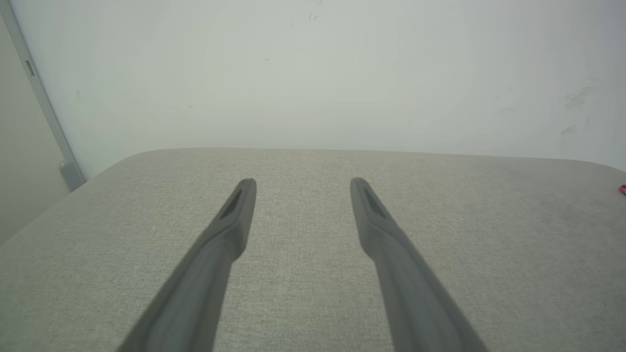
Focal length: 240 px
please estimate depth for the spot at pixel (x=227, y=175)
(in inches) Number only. 15.3
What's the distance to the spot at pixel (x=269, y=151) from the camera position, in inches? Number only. 19.3
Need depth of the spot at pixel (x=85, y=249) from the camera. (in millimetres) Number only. 252
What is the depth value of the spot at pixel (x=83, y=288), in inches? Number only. 8.3
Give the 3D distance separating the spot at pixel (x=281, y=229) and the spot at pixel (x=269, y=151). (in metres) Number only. 0.239
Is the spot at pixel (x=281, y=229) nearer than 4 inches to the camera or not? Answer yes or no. no
